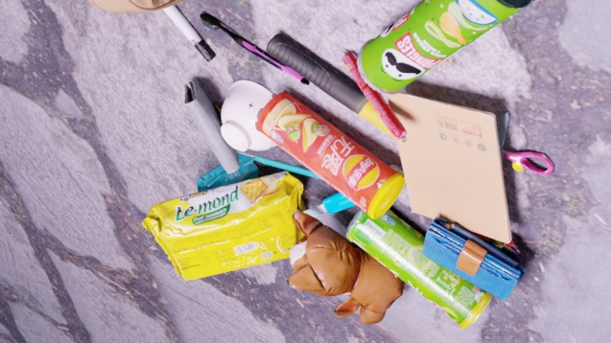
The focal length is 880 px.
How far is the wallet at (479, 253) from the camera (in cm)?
115.1
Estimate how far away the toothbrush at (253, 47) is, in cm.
121.6
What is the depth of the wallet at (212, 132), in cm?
133.0
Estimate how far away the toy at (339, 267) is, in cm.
129.5
